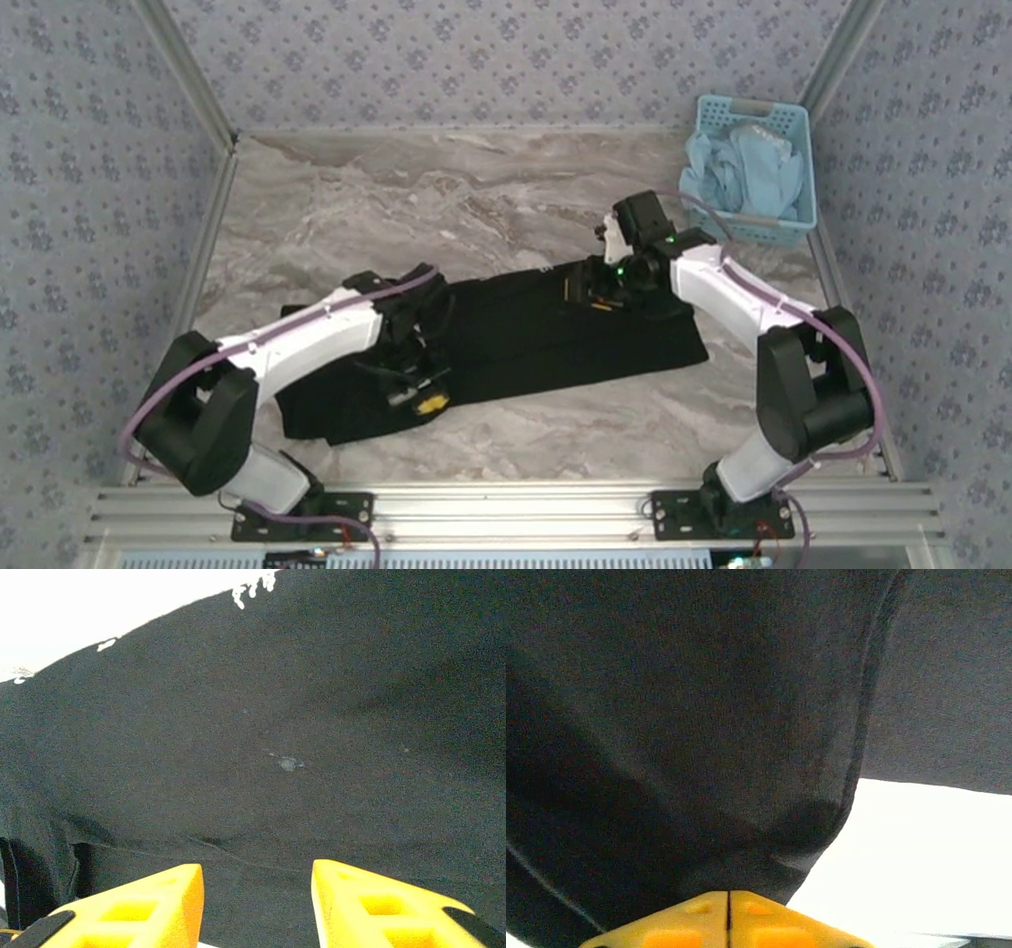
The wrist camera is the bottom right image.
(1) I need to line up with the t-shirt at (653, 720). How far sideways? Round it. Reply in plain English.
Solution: I'd say 2 cm to the left.
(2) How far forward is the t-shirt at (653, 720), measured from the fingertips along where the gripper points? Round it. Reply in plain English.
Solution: 3 cm or so.
